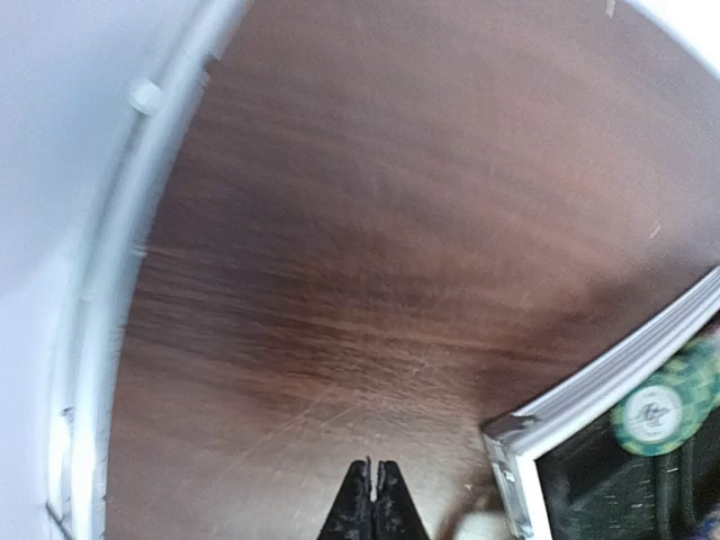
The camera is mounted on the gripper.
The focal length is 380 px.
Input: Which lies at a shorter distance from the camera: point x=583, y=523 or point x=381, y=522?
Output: point x=381, y=522
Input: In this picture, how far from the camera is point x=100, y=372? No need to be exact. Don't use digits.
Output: one hundred nineteen millimetres
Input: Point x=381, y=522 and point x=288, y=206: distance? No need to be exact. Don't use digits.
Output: one hundred seven millimetres
